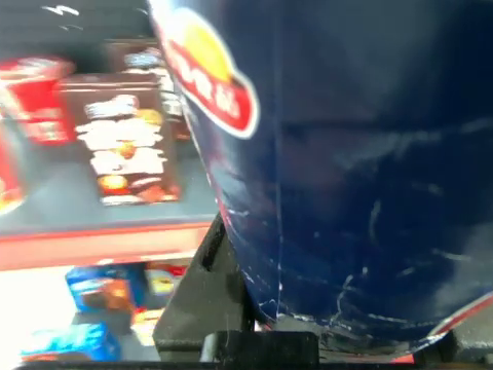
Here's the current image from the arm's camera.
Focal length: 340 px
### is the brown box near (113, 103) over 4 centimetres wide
Yep.

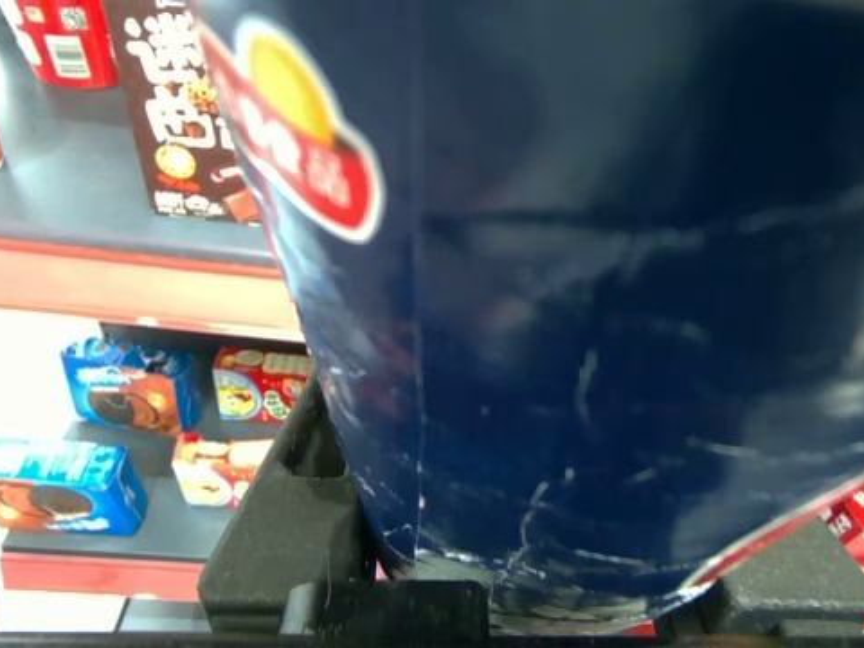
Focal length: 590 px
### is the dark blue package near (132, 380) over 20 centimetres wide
Nope.

